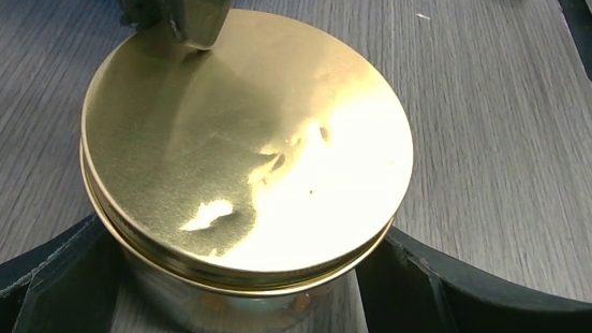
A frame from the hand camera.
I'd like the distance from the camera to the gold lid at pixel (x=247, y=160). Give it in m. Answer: 0.096
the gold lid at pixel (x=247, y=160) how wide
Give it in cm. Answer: 7.8
